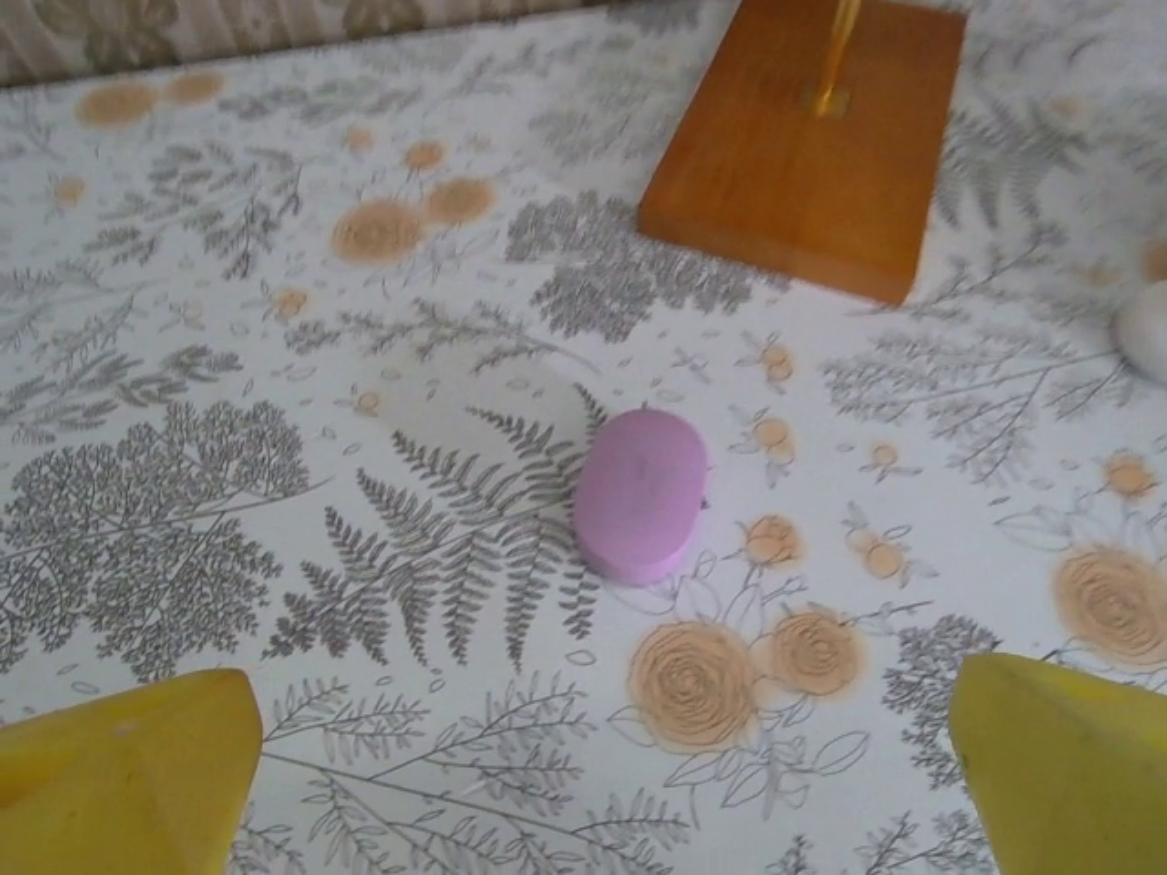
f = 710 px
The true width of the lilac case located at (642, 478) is 1.6 inches.
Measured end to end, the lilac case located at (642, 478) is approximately 2.3 inches.
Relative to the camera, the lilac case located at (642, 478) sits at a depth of 9.2 inches.
